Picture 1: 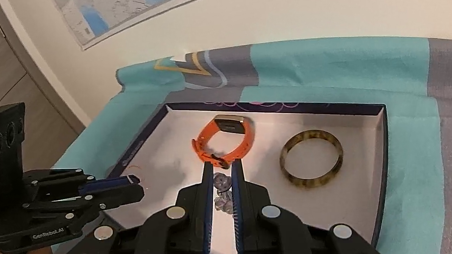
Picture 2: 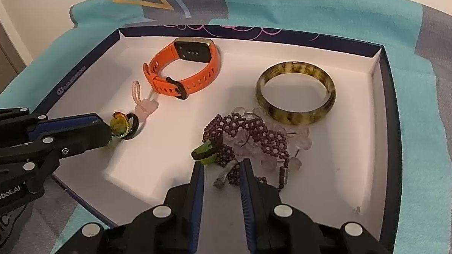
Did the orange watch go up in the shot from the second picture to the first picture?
No
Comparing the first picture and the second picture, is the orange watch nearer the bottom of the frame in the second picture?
No
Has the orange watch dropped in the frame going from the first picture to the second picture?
No
